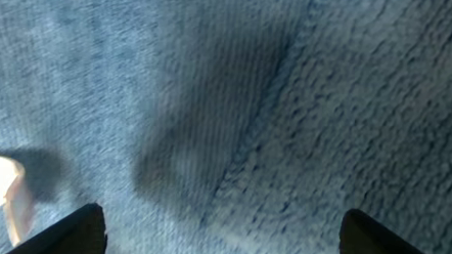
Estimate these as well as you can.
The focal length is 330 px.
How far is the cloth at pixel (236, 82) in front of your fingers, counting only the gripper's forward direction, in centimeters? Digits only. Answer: 2.5
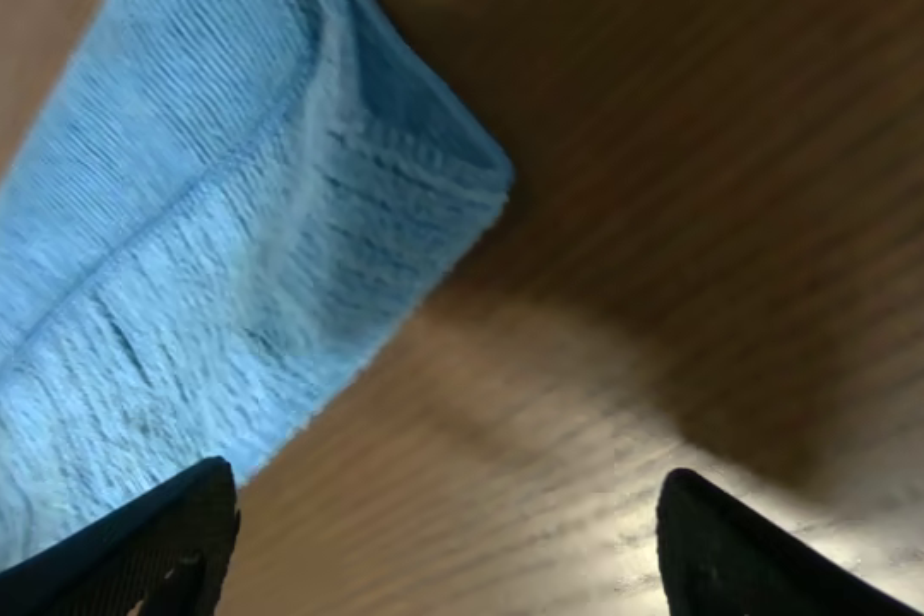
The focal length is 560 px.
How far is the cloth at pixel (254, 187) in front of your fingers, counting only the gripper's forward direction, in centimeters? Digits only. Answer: 6.9
